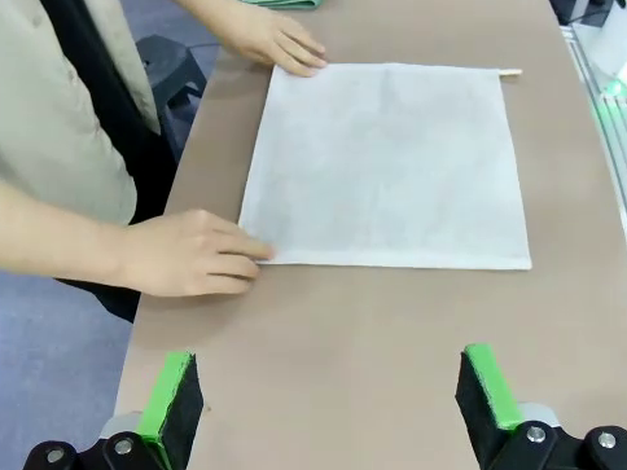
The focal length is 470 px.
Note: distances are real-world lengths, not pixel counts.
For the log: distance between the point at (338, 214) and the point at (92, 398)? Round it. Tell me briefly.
About 1.22 m, straight-line.
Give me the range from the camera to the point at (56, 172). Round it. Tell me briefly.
It's roughly 0.50 m from the lens.
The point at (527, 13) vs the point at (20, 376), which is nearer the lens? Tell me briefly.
Should be the point at (527, 13).
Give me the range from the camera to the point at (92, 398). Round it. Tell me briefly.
The point at (92, 398) sits about 1.35 m away.
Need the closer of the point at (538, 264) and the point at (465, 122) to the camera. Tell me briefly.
The point at (538, 264) is closer to the camera.
